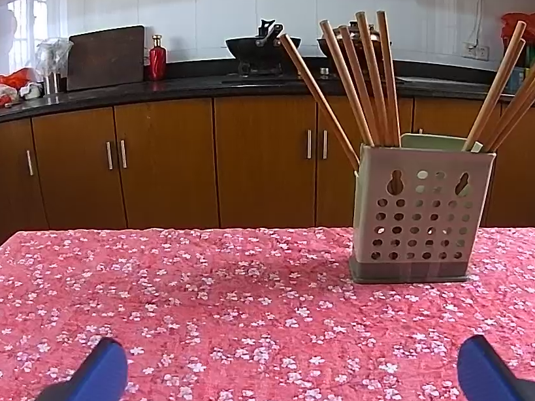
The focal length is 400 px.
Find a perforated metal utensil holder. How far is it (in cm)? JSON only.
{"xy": [420, 201], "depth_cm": 37.5}
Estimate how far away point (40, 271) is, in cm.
41.0
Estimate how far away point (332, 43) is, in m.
0.290
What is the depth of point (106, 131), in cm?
137.3
